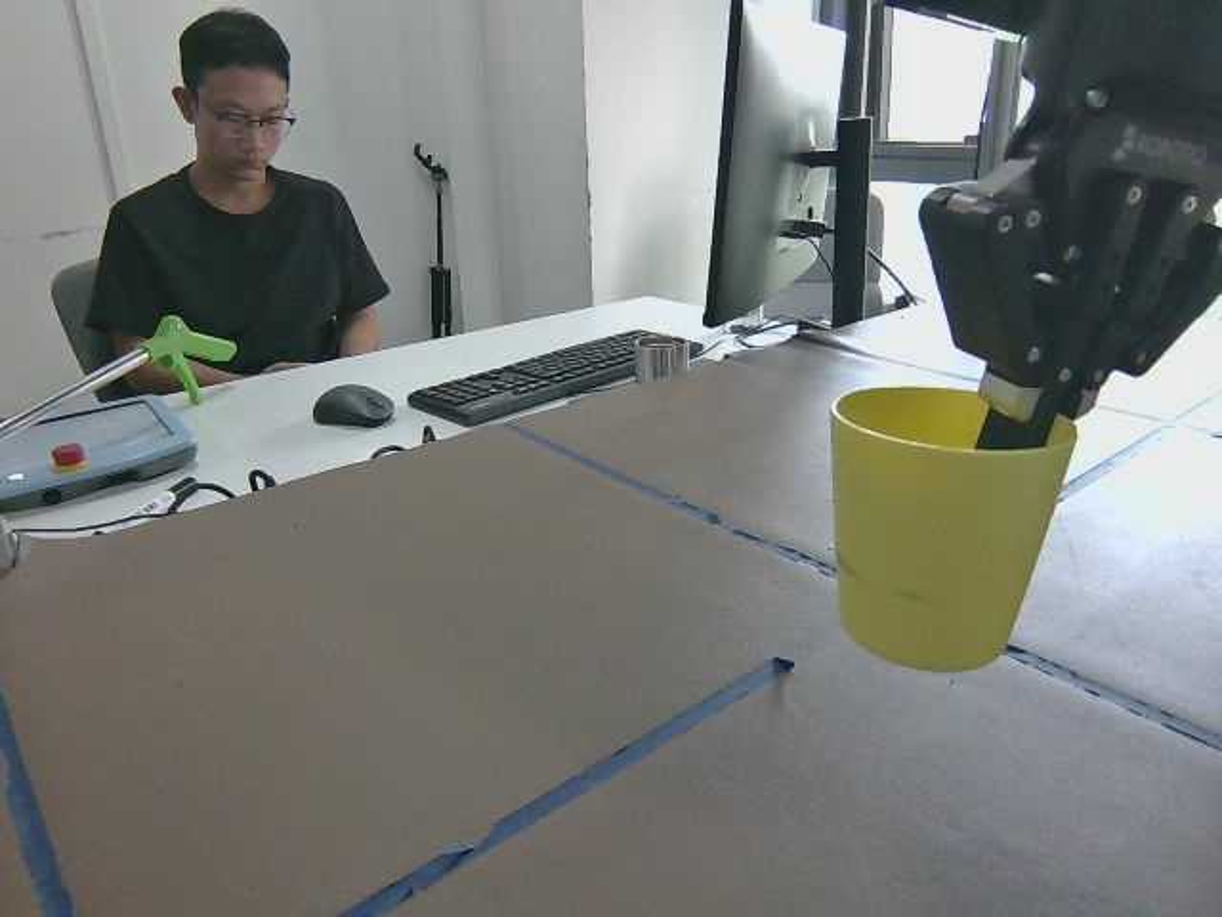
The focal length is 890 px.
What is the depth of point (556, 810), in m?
0.35
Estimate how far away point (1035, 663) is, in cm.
43.1
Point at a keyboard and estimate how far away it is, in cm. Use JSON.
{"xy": [562, 373], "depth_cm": 120.4}
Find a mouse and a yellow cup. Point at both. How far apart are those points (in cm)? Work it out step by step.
Mouse: pixel (346, 405), depth ≈ 109.4 cm
Yellow cup: pixel (944, 516), depth ≈ 30.1 cm
Offset across the image ≈ 44.8 cm
Depth offset = 109.4 - 30.1 = 79.3 cm
Straight-line distance = √(offset across the image² + depth offset²) = √(44.8² + 79.3²) = 91.1 cm
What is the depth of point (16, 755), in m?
0.39
